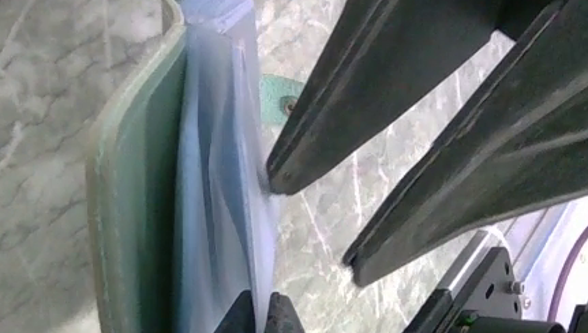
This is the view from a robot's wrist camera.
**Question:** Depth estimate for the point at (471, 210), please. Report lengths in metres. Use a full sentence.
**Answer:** Seen from the camera, the point at (471, 210) lies at a depth of 0.129 metres.

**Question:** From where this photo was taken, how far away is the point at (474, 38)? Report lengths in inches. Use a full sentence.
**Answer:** The point at (474, 38) appears at a camera distance of 6.1 inches.

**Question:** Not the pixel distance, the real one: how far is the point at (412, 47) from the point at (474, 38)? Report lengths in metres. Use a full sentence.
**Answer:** The distance from the point at (412, 47) to the point at (474, 38) is 0.028 metres.

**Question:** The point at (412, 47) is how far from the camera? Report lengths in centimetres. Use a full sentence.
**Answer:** The point at (412, 47) lies at roughly 13.5 centimetres from the camera.

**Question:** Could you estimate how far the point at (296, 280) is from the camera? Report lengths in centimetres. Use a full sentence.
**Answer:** The distance between the lens and the point at (296, 280) is 27.8 centimetres.

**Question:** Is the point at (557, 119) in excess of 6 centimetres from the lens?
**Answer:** Yes.

